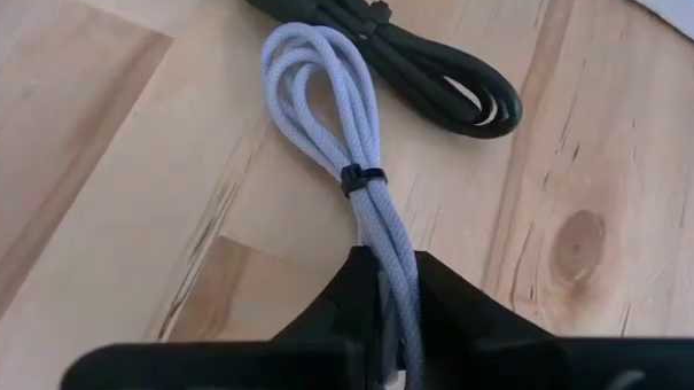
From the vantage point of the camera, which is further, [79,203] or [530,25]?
[530,25]

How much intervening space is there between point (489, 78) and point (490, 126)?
0.049ft

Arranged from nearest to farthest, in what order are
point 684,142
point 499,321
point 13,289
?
point 499,321 < point 13,289 < point 684,142

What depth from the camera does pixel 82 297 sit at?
105mm

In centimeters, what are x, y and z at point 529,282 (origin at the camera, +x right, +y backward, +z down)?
(5.6, -11.3, 2.7)

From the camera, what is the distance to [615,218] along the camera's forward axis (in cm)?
12.0

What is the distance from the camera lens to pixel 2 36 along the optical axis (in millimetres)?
123

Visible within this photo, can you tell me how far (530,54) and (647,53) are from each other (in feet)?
0.150

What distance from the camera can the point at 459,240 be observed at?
11.6 centimetres

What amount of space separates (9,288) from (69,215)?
0.077 ft

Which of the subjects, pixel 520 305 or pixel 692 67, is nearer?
pixel 520 305

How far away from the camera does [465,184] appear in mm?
120

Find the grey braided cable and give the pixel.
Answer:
(336, 116)

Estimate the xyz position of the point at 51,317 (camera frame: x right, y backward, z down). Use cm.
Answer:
(-8.0, -10.3, 3.3)

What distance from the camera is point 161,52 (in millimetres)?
125

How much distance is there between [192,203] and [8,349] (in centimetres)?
5.8

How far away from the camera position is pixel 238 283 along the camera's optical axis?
109 mm

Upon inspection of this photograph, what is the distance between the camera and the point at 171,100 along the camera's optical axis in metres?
0.121
